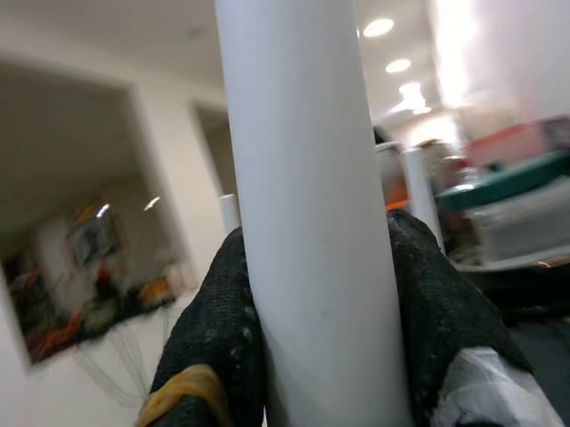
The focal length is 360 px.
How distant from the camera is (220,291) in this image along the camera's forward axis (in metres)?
0.066

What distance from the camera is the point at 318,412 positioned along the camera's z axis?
0.202 feet

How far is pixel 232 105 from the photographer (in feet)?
0.224

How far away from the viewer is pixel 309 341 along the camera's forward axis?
0.200 feet

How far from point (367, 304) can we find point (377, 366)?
1.1 centimetres

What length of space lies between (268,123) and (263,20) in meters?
0.017

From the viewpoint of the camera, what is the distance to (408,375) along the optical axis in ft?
0.213

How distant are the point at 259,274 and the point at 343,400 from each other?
0.025 metres

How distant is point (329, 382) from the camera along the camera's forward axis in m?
0.061

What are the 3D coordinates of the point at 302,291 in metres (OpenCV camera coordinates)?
(0.003, 0.014, 0.061)

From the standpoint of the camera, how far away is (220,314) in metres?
0.062

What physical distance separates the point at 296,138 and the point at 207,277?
1.32 inches

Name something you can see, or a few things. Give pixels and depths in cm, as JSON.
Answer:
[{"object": "white leg", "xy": [308, 214], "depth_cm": 6.0}]

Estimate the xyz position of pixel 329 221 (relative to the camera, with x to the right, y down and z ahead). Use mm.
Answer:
(7, 2, 60)

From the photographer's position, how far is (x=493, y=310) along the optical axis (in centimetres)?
6.0
